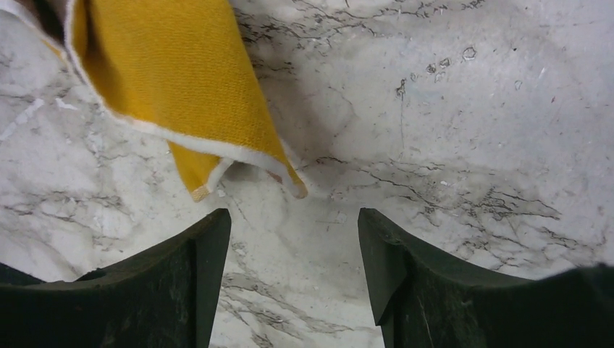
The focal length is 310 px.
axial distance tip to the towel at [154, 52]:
2.0 in.
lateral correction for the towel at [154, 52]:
Left.
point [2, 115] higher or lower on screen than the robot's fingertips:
Higher.
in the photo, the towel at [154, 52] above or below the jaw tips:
Above.
